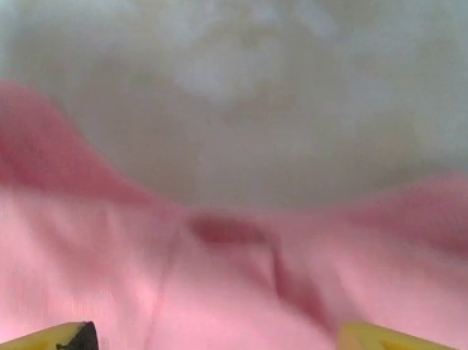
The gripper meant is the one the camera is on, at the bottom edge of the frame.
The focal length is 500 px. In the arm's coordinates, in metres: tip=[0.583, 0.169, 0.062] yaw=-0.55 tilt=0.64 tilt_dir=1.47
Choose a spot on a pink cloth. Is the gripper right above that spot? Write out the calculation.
Pink cloth: pixel (396, 260)
Spot straight below the gripper: (258, 312)
Gap right in the image ≈ 0.034 m
Gap up in the image ≈ 0.014 m
Image right, in the arm's axes = (cos(yaw), sin(yaw)) = (cos(-0.55), sin(-0.55)) = (0.853, -0.523)
Image up, in the arm's axes = (-sin(yaw), cos(yaw)) = (0.523, 0.853)
Move = gap right × image right + gap up × image up = 0.034 × (0.853, -0.523) + 0.014 × (0.523, 0.853) = (0.036, -0.006) m
Target = tip + move = (0.583, 0.169) + (0.036, -0.006) = (0.619, 0.163) m
Length of the move = √(0.036² + (-0.006)²) = 0.036 m
Lined up (within 0.02 m)? 0.036 ≥ 0.02, so no
